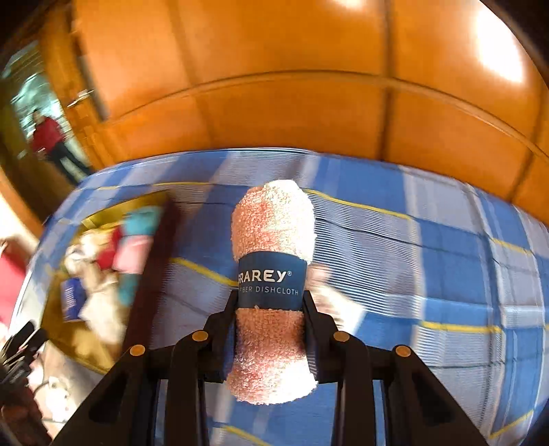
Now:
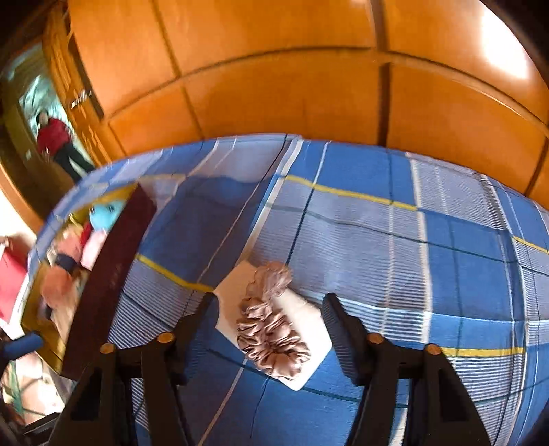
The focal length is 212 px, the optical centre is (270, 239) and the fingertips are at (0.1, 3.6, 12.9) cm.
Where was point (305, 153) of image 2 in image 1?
[318, 168]
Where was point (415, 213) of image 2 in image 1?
[410, 221]
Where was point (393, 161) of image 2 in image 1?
[392, 175]
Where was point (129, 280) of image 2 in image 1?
[171, 282]
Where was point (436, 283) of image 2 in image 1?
[428, 276]
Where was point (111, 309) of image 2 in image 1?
[153, 309]
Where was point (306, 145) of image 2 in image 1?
[319, 161]
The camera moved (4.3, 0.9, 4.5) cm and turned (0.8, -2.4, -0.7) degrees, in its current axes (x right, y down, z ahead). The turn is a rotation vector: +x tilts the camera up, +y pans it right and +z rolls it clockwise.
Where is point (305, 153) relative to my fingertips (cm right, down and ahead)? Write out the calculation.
Match in image 1: (318, 168)
Lens distortion: small
With the camera's turn undone = (318, 168) rotated by (-0.8, 2.4, 0.7) degrees = (328, 171)
Parallax in x = 328 - 305 = 23 px
Pixels from centre = 328 - 270 = 58 px
Depth = (focal length · move right - pixels from centre · move ahead) / parallax = (212 · 4.3 - 58 · 4.5) / 23 = (911.6 - 261) / 23 = 650.6 / 23 = 28.3 cm
Right of the camera ≈ 5.1 cm
Down from the camera ≈ -12.4 cm
From the fingertips = (right, down, depth) - fingertips = (5.1, -12.4, 28.3) - (0.1, 3.6, 12.9) = (5.0, -16.0, 15.4) cm
Between the fingers? no
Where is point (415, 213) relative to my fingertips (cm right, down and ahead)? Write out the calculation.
Match in image 1: (410, 221)
Lens distortion: too large to triangulate
Depth ≈ 19.4 cm
Right of the camera ≈ 16.3 cm
Down from the camera ≈ -2.9 cm
From the fingertips = (right, down, depth) - fingertips = (16.3, -2.9, 19.4) - (0.1, 3.6, 12.9) = (16.2, -6.5, 6.5) cm
Between the fingers? no
